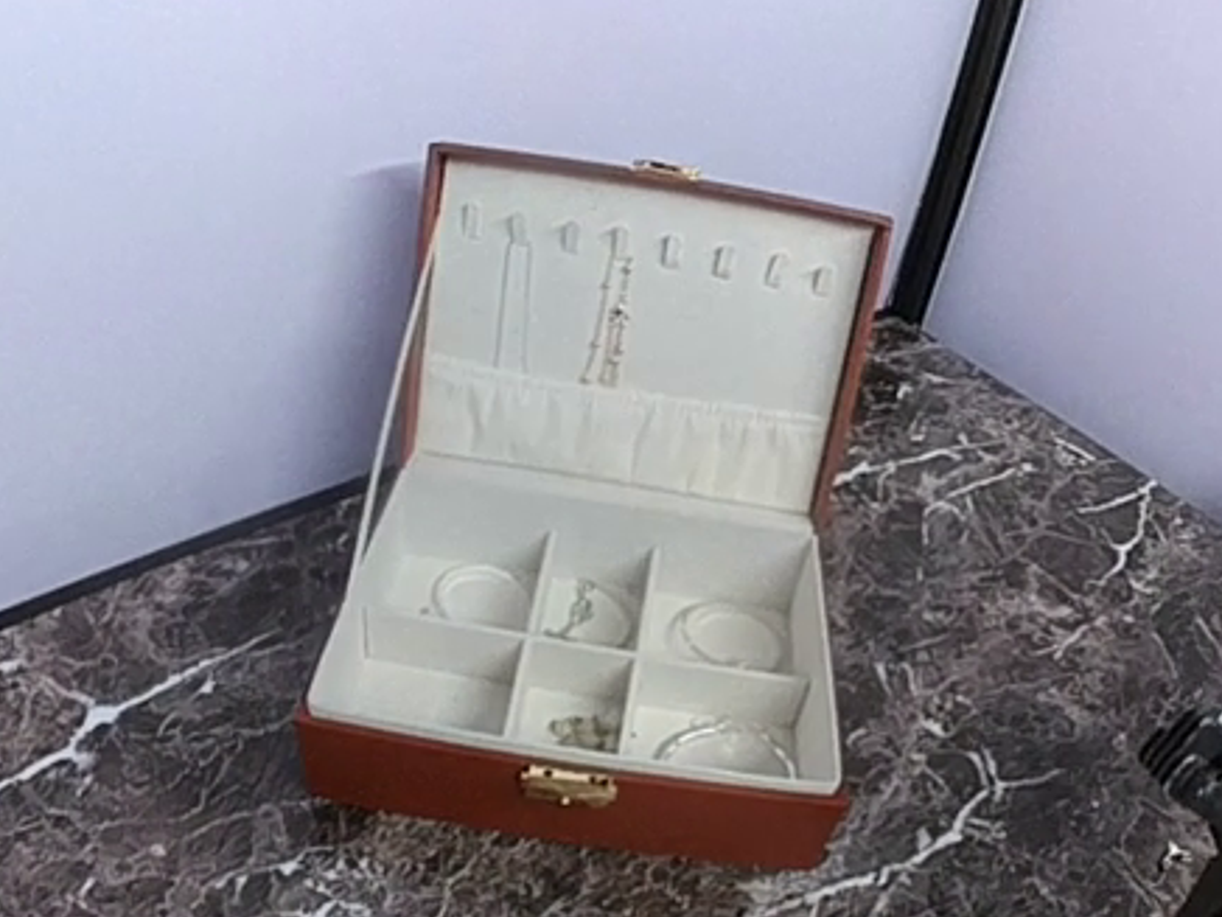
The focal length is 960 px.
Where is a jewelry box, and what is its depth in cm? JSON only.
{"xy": [575, 654], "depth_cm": 45.0}
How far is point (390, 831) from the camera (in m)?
0.394
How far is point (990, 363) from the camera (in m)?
0.927
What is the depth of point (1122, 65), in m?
0.718
